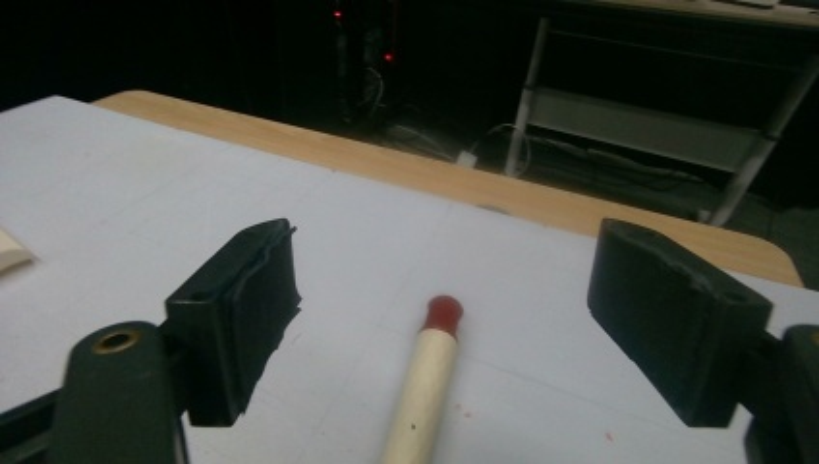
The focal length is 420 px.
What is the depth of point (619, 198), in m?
1.678
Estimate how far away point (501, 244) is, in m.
0.327
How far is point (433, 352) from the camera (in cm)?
21.7
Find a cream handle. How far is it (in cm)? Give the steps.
Position in the image: (425, 385)
Opposite edges: (405, 377), (448, 388)
Span in the image = √((448 − 405)² + (388 − 377)²) = 44 px
Actual span ≈ 2.2 cm
Distance from the camera = focal length × actual span / span in the image = 420 × 2.2 / 44 = 21.0 cm
